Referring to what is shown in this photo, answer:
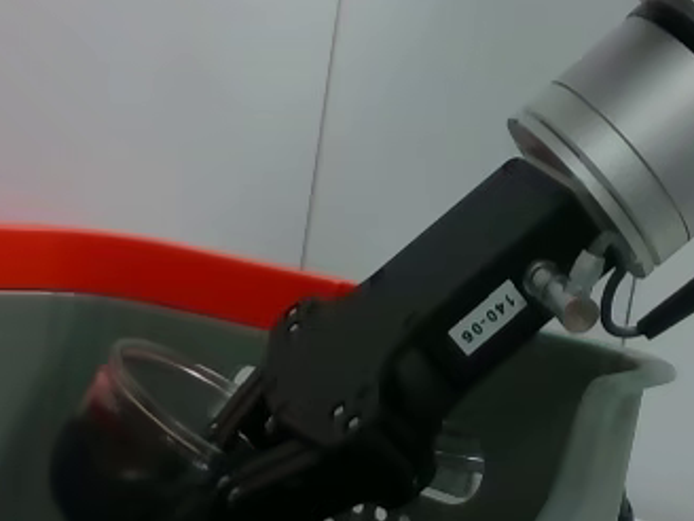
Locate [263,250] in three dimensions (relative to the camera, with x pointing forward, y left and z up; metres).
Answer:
(0.621, 0.040, 0.005)

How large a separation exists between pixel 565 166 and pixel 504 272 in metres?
0.034

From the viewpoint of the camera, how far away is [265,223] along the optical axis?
0.617 metres

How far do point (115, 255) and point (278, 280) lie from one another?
7.1 cm

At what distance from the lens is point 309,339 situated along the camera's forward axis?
388 millimetres

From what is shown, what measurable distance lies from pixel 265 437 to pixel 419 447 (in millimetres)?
50

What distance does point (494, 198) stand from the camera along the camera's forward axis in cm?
37.3

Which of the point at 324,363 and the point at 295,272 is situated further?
the point at 295,272

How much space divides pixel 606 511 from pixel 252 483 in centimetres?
10.1

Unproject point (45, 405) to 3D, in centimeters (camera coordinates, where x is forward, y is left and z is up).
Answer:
(49.2, 11.5, -5.5)

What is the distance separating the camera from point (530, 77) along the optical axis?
0.793 metres

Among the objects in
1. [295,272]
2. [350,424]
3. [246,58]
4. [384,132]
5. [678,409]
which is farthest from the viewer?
[678,409]

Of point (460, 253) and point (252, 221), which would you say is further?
point (252, 221)

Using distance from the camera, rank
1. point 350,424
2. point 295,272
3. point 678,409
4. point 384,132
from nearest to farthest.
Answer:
1. point 350,424
2. point 295,272
3. point 384,132
4. point 678,409

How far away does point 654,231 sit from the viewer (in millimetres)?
349

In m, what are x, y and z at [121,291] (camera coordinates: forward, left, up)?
(0.497, 0.087, -0.012)

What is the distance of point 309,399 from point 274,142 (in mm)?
258

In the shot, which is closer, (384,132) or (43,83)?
(43,83)

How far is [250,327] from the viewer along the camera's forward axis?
0.474 meters

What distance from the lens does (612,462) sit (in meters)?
0.333

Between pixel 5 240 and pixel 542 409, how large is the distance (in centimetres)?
20.8

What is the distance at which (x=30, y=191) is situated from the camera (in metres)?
0.500

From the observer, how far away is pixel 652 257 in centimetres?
35.7
